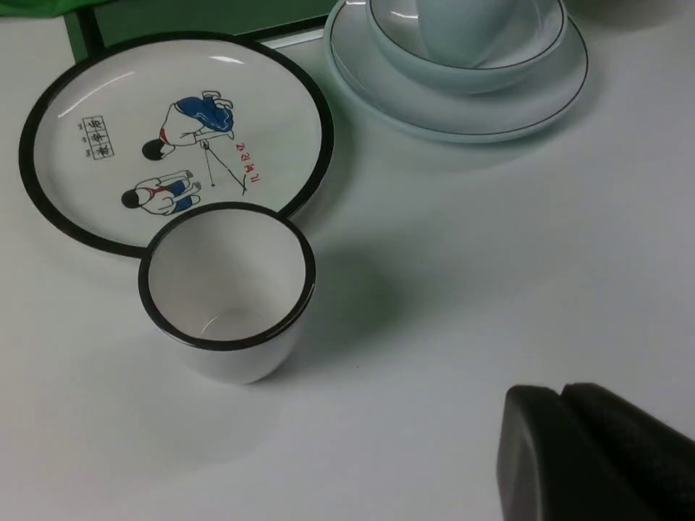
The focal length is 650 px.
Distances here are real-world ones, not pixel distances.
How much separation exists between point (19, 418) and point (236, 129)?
8.53 inches

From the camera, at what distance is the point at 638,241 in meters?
0.402

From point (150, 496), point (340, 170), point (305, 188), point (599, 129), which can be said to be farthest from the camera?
point (599, 129)

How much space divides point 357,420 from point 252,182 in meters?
0.160

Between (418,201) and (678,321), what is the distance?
158 millimetres

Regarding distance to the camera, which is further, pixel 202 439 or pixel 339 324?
pixel 339 324

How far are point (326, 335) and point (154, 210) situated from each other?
0.129 metres

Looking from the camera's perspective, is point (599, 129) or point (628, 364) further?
point (599, 129)

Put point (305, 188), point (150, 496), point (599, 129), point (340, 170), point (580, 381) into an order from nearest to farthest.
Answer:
1. point (150, 496)
2. point (580, 381)
3. point (305, 188)
4. point (340, 170)
5. point (599, 129)

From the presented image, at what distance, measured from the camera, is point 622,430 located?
0.101 m

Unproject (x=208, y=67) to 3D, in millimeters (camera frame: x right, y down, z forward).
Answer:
(-96, -133, 446)

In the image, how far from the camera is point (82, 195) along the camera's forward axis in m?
0.384

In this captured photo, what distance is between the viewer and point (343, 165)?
0.420 m

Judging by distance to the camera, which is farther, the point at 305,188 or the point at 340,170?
the point at 340,170

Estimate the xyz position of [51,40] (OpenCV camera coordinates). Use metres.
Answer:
(-0.217, -0.161, 0.470)

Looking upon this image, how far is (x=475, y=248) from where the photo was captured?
0.391 metres

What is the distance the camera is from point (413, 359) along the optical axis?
347mm

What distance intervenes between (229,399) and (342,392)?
0.057 meters

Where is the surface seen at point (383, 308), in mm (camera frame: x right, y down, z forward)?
(20, 27, 363)

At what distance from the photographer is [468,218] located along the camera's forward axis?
0.403 metres

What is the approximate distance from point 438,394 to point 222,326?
11.7 centimetres

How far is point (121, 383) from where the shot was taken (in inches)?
12.88

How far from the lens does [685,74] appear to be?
1.620 feet
